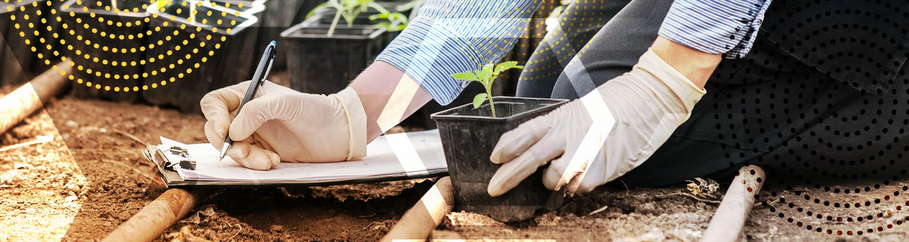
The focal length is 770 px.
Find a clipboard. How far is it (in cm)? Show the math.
Pixel: (178, 180)
Edge pixels: (159, 172), (445, 175)
Size in pixels = √((445 - 159)² + (175 - 172)²) = 286 px
Physical size ≈ 30.5 cm
Depth = focal length · physical size / size in pixels = 770 · 30.5 / 286 = 82.1 cm
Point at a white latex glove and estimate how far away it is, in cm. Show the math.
Pixel: (599, 130)
Edge pixels: (488, 187), (693, 84)
Size in pixels = √((693 - 488)² + (187 - 84)²) = 229 px
Physical size ≈ 21.0 cm
Depth = focal length · physical size / size in pixels = 770 · 21.0 / 229 = 70.6 cm
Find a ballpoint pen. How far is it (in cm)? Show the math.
Pixel: (253, 87)
Edge pixels: (219, 159), (274, 42)
Size in pixels = √((274 - 219)² + (159 - 42)²) = 129 px
Physical size ≈ 13.8 cm
Depth = focal length · physical size / size in pixels = 770 · 13.8 / 129 = 82.4 cm
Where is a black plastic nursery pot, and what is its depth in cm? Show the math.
Pixel: (477, 150)
Edge pixels: (472, 104), (514, 221)
Size in pixels = √((514 - 472)² + (221 - 104)²) = 124 px
Physical size ≈ 11.0 cm
Depth = focal length · physical size / size in pixels = 770 · 11.0 / 124 = 68.3 cm
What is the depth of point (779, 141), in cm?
79.8
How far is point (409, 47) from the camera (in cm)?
88.6
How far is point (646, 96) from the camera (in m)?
0.708
